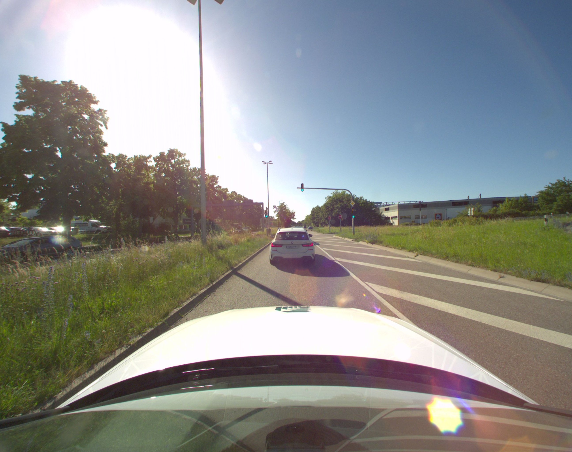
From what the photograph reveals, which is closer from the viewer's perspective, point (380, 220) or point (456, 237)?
point (456, 237)

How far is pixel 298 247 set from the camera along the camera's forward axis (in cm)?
778

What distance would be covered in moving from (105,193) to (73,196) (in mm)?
2775

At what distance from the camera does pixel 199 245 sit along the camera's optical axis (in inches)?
344

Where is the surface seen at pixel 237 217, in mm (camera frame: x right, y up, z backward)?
(-18050, 2644, -73957)

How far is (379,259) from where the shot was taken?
9315 millimetres

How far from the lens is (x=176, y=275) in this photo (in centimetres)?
543

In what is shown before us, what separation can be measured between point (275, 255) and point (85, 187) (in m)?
26.3

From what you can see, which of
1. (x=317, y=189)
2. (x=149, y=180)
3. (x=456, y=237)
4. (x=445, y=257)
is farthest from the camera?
(x=149, y=180)

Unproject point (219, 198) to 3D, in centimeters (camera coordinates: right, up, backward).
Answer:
(-2003, 740, -6079)

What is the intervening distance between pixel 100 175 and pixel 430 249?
2890 cm

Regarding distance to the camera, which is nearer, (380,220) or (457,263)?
(457,263)

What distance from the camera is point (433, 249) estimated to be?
30.9ft

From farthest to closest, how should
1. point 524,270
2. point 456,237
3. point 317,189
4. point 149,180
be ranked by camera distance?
point 149,180
point 317,189
point 456,237
point 524,270

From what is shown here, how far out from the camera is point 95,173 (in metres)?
21.6

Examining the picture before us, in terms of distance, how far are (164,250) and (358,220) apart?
75456 mm

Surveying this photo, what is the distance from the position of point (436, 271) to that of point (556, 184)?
69.7 meters

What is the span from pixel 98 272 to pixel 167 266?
1.90 metres

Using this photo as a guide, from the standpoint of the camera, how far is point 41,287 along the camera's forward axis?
10.7ft

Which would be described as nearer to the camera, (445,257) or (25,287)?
(25,287)

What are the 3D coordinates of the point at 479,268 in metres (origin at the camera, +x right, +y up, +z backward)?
(5.86, -1.35, -6.63)

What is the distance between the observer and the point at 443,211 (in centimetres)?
6935

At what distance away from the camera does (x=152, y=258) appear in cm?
607
